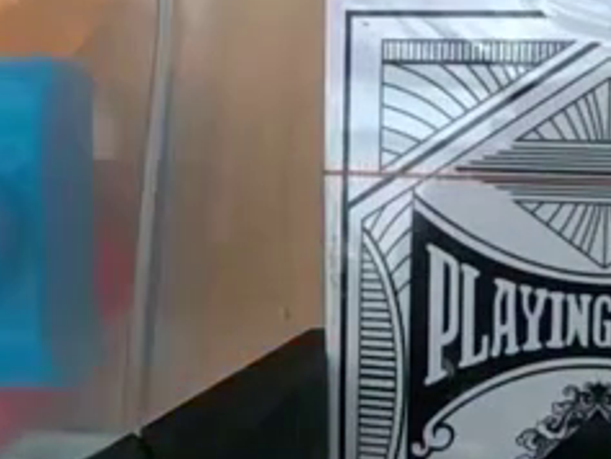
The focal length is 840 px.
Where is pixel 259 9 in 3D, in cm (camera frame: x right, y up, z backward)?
(-1.0, 5.4, -21.0)

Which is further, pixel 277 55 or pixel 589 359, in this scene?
pixel 277 55

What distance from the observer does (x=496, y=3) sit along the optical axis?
92 mm

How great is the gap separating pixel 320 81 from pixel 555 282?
12.3cm

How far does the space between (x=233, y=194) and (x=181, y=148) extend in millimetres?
18

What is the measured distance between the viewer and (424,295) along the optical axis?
9.8 centimetres

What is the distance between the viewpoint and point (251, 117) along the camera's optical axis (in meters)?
0.213

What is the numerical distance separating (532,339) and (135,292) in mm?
147

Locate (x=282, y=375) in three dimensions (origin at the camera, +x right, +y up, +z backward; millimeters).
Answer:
(-2, -15, -91)

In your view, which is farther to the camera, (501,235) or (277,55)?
(277,55)

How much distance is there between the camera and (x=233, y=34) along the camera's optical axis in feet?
0.699

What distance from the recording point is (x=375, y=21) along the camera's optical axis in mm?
96

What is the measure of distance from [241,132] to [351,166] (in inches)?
4.62

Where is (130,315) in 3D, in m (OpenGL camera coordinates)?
(-0.042, -0.022, -0.226)

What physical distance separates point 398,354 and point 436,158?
0.93 inches

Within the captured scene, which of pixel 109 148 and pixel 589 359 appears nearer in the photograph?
pixel 589 359

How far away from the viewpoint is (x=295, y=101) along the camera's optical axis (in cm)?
20.8

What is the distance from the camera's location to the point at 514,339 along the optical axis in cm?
9.5

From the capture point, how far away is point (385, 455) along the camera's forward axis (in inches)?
3.94

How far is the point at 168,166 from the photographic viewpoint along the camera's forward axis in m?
0.221

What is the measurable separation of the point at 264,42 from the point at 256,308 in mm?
65
